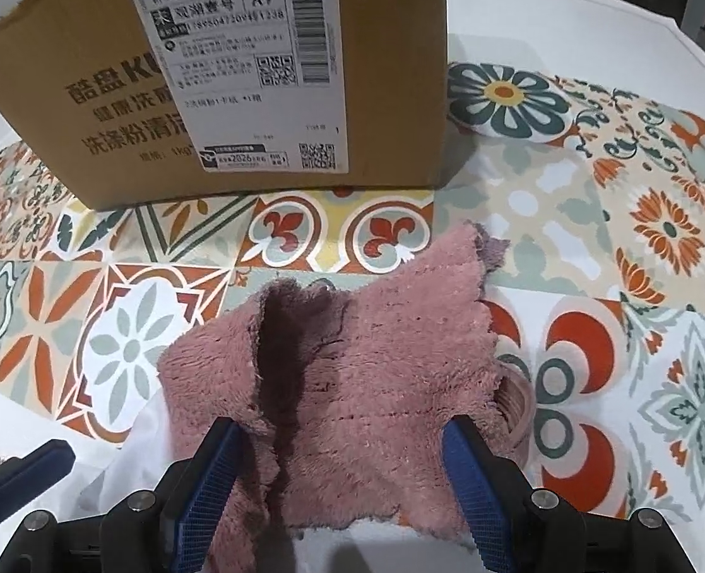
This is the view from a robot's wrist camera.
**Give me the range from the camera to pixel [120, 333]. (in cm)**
17.2 centimetres

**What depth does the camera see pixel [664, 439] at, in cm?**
11.2 centimetres

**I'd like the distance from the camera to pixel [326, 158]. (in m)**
0.171 metres

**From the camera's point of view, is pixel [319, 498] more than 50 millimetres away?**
yep

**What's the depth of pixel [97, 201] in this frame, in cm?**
20.9 centimetres

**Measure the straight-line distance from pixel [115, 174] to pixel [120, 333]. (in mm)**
91 millimetres

